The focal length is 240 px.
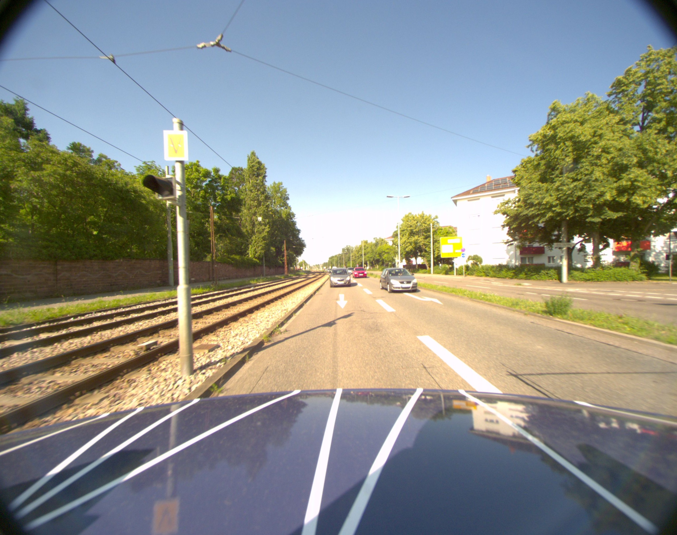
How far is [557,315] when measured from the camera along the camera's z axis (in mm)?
6002

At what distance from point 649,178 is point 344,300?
18199 mm

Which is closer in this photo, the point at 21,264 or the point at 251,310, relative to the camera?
the point at 251,310

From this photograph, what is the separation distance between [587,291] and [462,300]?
1022 centimetres

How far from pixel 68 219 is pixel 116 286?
16.5ft

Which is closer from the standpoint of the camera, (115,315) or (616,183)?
(115,315)

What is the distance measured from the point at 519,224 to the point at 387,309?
18215mm

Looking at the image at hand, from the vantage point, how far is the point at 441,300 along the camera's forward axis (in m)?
11.2

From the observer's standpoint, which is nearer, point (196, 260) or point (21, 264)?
point (21, 264)

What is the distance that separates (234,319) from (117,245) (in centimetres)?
1438

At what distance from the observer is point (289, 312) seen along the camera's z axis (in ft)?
29.2

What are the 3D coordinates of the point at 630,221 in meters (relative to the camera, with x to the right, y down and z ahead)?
(20.87, -3.52, 17.06)

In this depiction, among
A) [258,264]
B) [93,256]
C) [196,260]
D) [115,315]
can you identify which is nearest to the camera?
[115,315]

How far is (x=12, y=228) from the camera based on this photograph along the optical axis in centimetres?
1314

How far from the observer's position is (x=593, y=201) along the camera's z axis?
615 inches

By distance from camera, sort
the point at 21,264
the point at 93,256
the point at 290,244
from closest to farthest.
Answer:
the point at 21,264
the point at 93,256
the point at 290,244

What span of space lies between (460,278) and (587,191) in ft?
46.0

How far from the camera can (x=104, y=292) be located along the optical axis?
15.1 meters

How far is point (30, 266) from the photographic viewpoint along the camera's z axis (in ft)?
38.0

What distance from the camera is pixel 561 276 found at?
1974 centimetres

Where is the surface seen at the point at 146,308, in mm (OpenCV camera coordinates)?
(-8647, 1724, 10646)

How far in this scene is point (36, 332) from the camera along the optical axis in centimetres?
689

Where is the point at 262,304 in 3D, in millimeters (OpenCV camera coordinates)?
(-3645, 1636, 11159)
